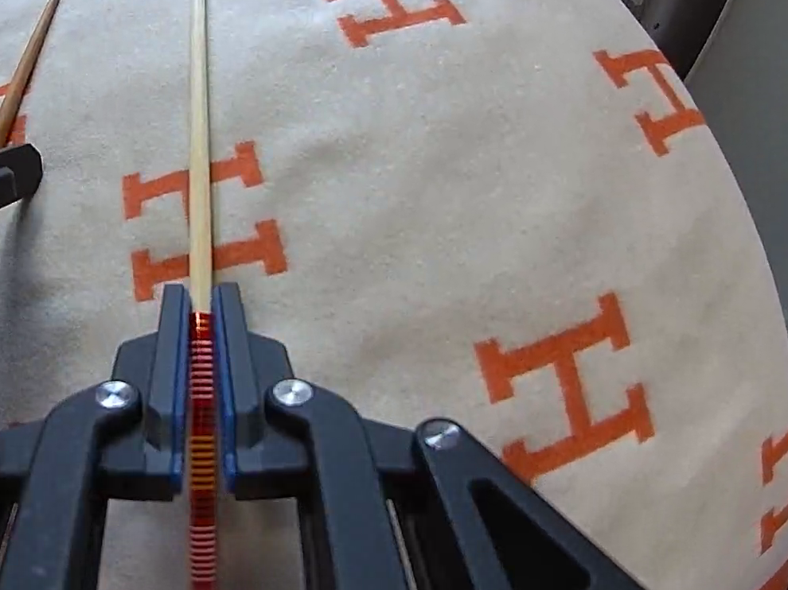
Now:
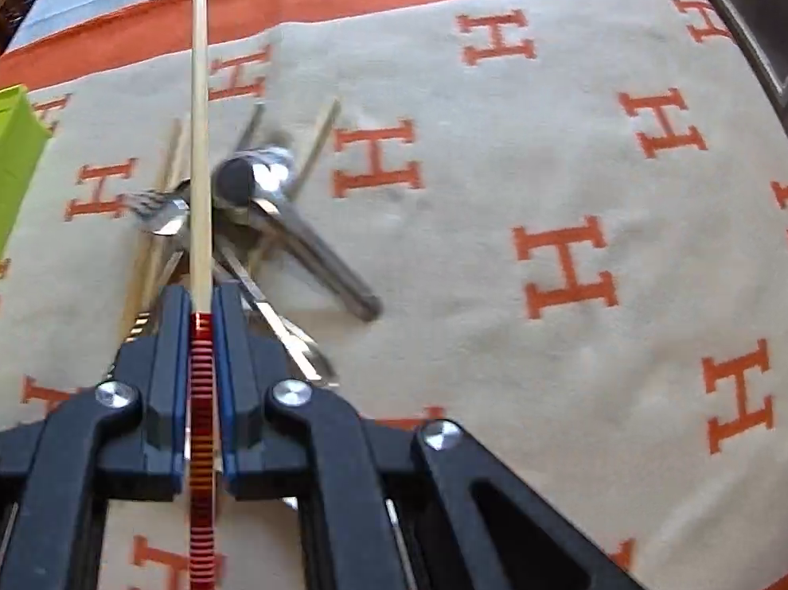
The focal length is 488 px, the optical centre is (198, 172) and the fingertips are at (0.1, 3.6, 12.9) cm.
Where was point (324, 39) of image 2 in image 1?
out of view
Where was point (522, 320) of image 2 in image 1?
[126, 304]
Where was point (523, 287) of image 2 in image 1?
[129, 256]
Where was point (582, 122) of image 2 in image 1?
[251, 21]
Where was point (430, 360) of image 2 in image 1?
[10, 362]
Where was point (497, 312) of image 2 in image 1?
[92, 295]
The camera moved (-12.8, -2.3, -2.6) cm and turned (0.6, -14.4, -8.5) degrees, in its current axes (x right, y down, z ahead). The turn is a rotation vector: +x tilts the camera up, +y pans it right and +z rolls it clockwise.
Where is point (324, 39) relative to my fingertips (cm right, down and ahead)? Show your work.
Same point in image 1: out of view, so can't triangulate
Depth by eye ≈ 30.6 cm
Right of the camera ≈ 8.3 cm
Down from the camera ≈ -8.8 cm
From the fingertips = (right, down, depth) − fingertips = (8.3, -8.8, 30.6) − (0.1, 3.6, 12.9) = (8.2, -12.4, 17.7) cm
Is that point where the fingertips would close? no
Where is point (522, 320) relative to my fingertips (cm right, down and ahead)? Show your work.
Same point in image 1: (126, 304)
Lens distortion: too large to triangulate
Depth by eye ≈ 16.5 cm
Right of the camera ≈ 13.6 cm
Down from the camera ≈ 6.3 cm
From the fingertips = (right, down, depth) − fingertips = (13.6, 6.3, 16.5) − (0.1, 3.6, 12.9) = (13.5, 2.7, 3.6) cm
Is that point where the fingertips would close? no
